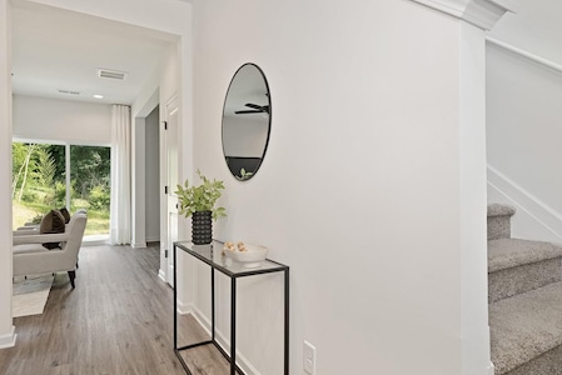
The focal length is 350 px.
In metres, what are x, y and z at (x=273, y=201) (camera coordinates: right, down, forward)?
(-0.04, 0.08, 1.89)

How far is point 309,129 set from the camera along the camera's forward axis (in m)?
1.60

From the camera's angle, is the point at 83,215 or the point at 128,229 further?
the point at 128,229

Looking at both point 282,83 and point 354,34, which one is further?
point 282,83

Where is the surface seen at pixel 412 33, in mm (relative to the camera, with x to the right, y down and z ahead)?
(417, -486, 1078)

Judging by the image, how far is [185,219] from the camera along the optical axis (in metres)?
3.29

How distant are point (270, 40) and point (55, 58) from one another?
419cm

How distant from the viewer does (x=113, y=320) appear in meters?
3.13

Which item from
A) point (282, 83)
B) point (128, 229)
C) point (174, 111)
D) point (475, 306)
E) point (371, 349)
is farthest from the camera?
point (128, 229)

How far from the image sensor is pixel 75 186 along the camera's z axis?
24.4 ft

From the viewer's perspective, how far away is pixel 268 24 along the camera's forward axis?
197 centimetres

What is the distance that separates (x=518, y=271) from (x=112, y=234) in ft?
24.6

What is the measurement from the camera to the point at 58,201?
23.8 ft

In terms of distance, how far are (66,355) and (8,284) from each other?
731 millimetres

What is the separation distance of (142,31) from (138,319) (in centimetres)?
262

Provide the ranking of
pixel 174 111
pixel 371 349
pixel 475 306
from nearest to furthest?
1. pixel 475 306
2. pixel 371 349
3. pixel 174 111

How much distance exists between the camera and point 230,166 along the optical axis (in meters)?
2.45

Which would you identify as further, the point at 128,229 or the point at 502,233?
the point at 128,229

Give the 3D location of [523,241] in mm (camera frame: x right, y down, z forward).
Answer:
(1328, 298, 1814)

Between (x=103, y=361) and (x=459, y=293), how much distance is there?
2387 millimetres

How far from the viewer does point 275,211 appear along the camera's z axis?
1.86m

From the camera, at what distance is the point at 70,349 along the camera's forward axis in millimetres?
2582

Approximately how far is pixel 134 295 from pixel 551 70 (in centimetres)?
412
